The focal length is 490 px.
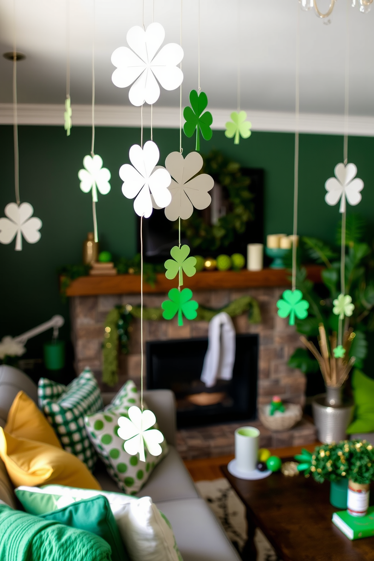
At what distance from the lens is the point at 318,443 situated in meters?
3.64

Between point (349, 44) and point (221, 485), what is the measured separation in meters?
2.56

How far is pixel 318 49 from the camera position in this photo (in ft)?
7.71

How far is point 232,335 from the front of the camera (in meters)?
3.52

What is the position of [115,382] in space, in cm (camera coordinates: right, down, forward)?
(-49, 69, 333)

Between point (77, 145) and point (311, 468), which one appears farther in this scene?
point (77, 145)

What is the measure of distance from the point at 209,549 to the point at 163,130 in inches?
112

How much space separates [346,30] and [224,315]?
1.95 metres

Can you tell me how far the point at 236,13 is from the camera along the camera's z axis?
1.93 meters

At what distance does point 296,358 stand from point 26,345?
1.97 m

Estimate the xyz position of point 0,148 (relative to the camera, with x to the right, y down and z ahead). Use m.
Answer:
(-1.30, -0.92, 3.42)

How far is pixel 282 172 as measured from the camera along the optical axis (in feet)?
12.9

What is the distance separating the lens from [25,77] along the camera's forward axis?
9.00ft

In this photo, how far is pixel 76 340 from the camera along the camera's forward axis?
330cm

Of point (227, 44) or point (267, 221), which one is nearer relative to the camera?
point (227, 44)

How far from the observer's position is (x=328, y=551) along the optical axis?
1747mm

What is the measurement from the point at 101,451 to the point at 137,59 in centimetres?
172

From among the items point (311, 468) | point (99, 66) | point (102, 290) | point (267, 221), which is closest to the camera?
point (311, 468)

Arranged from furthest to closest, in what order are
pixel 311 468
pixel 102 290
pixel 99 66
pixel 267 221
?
pixel 267 221 → pixel 102 290 → pixel 99 66 → pixel 311 468

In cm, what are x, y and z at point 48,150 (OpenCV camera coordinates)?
(-98, -92, 347)

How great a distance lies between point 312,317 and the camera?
3699 mm

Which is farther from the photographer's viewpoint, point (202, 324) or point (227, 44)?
point (202, 324)

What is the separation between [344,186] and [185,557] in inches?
53.9
